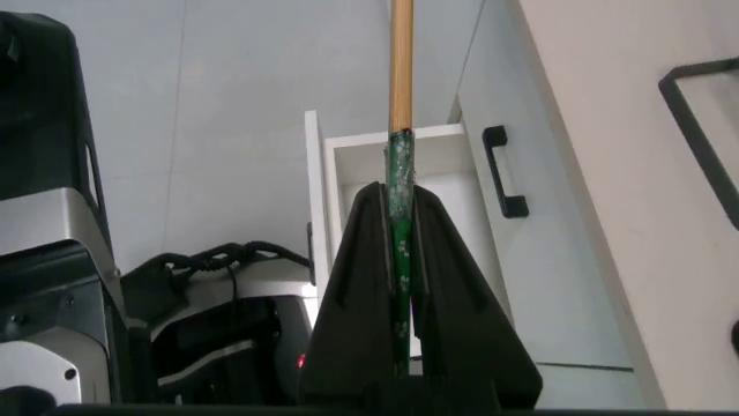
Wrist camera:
Q: Which one is farther, camera-wise: pixel (714,351) or pixel (462,162)?
1) pixel (462,162)
2) pixel (714,351)
A: 1
Q: Does pixel (269,66) or pixel (199,399) sit farther from the camera?
1) pixel (199,399)
2) pixel (269,66)
A: 2
Q: Which one is less deep in the scene, pixel (222,151) or pixel (208,335)?
1) pixel (222,151)
2) pixel (208,335)
A: 2
Q: How far away from the viewer does pixel (221,373) sit?
1) 30.2in
2) 104.3in
3) 69.0in
4) 45.6in
A: 1
Q: How much distance lies between pixel (221,373) and pixel (199,399), point to point?
1) 2.4in
2) 4.7in
A: 1
Q: Next, the distance between pixel (714,351) and pixel (222,151).
1) 101.2in
2) 48.2in
A: 2
Q: how far between pixel (462,162) and pixel (208,335)
1) 76.8in
2) 24.6in
3) 13.9in
4) 43.4in
A: 2
